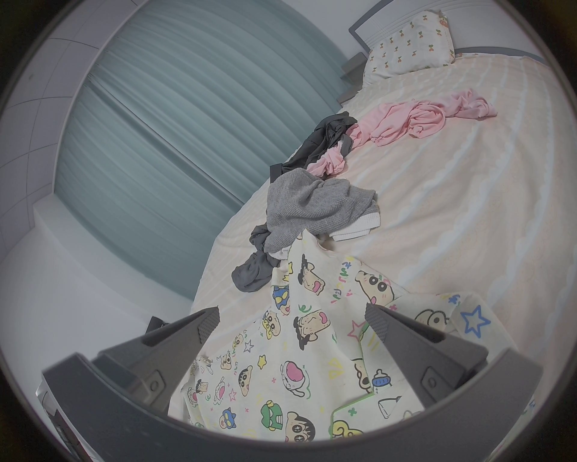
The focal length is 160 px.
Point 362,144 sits 38.4 cm from the camera.
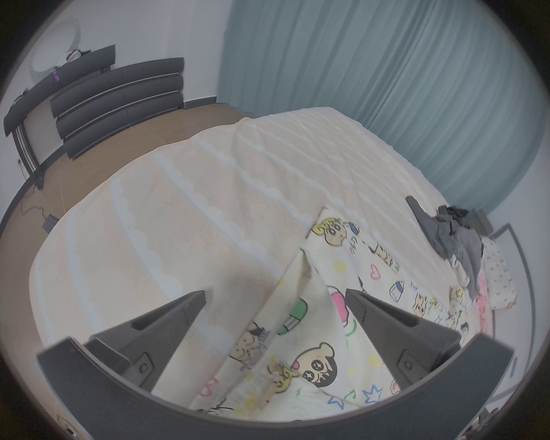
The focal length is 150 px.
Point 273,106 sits 131.0 cm from the camera.
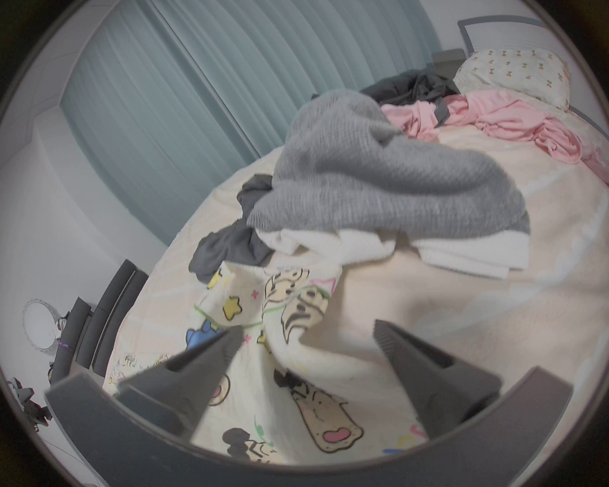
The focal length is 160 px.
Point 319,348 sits 8.3 cm from the camera.
